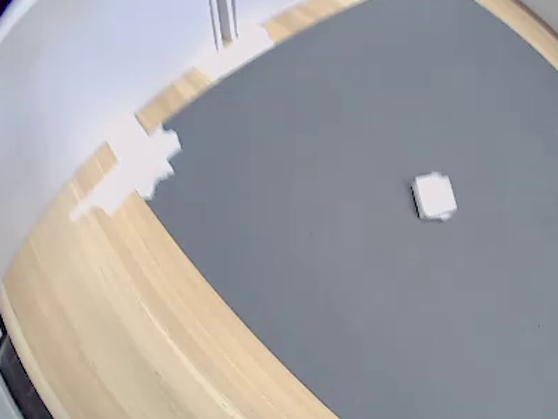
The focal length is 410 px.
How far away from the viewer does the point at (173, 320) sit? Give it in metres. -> Roughly 0.230 metres
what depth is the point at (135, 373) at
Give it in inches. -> Roughly 8.6 inches
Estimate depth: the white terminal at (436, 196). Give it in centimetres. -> Roughly 23.8 centimetres
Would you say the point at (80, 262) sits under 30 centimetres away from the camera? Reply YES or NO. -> YES
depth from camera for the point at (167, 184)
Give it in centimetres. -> Roughly 26.0 centimetres
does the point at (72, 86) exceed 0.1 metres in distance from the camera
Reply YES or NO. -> YES
